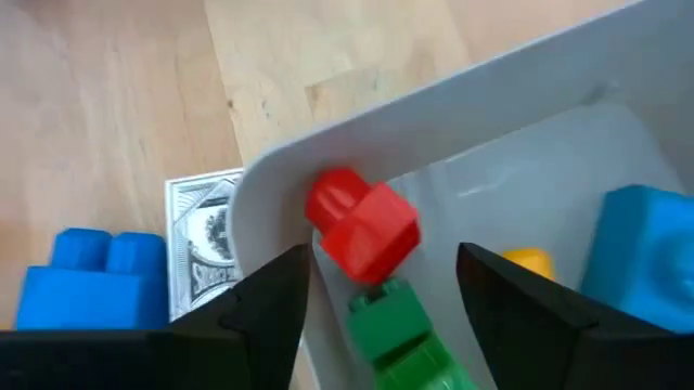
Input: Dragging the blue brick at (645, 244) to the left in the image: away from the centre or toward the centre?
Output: Toward the centre
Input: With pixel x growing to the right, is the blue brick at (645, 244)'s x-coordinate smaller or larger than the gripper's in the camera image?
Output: Larger
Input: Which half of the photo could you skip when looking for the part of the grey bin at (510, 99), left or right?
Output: Left
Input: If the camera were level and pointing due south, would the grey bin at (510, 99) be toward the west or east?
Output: West
